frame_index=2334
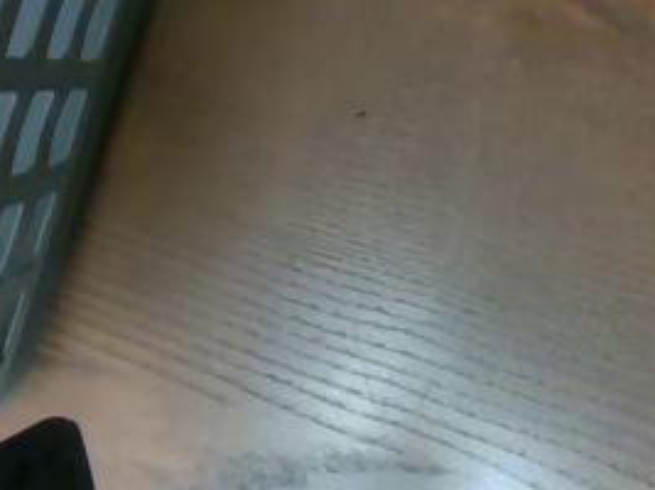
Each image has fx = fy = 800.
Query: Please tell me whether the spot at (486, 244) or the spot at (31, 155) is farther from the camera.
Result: the spot at (486, 244)
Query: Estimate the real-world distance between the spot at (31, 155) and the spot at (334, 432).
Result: 15.4 cm
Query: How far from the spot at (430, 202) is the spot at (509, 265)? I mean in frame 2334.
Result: 3.9 cm
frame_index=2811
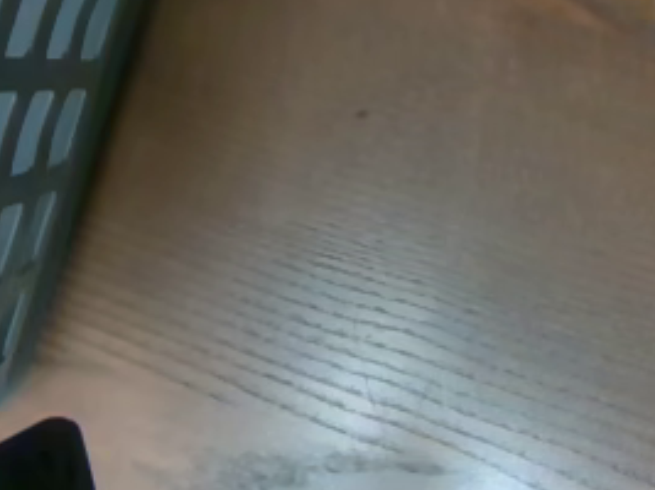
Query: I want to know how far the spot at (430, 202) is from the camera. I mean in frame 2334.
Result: 30.2 cm
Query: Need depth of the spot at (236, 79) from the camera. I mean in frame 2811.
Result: 31.3 cm
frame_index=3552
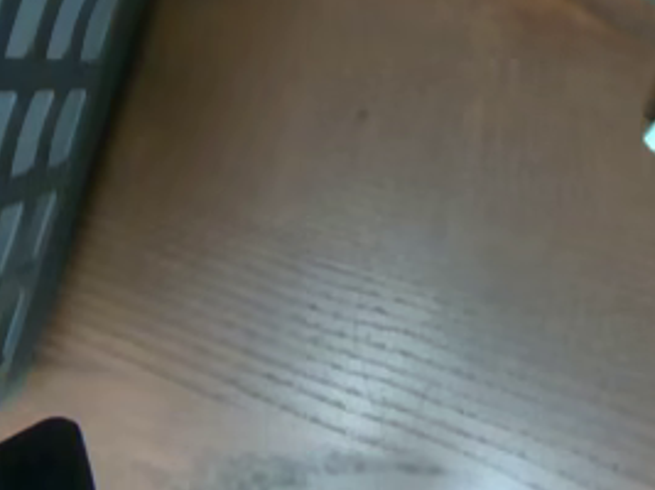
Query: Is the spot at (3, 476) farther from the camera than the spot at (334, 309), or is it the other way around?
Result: the spot at (334, 309)
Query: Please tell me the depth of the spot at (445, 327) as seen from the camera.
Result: 30.9 cm
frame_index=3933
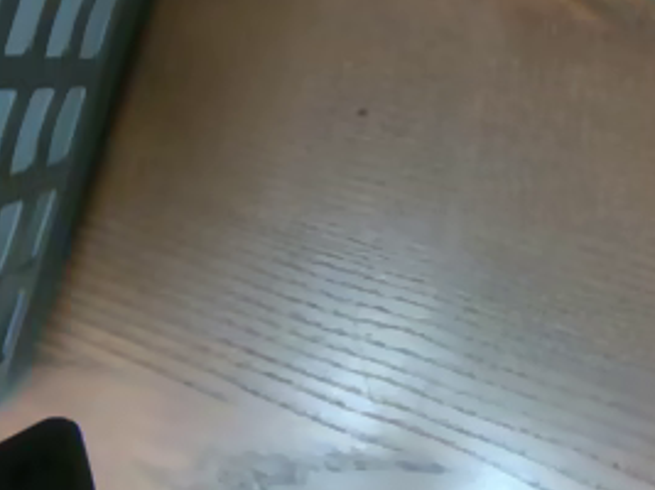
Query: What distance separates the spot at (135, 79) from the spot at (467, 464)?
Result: 19.9 cm
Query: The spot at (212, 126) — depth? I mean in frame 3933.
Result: 31.8 cm
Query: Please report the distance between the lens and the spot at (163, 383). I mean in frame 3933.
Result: 34.1 cm
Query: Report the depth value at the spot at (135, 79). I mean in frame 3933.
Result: 32.2 cm
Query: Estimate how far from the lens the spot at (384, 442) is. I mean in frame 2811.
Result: 32.2 cm
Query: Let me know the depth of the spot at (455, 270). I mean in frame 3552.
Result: 30.5 cm
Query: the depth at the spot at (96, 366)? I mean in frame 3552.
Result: 34.5 cm
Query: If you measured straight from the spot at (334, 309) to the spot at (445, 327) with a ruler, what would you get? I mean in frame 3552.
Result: 4.4 cm
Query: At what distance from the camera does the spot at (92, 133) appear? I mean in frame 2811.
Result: 30.1 cm
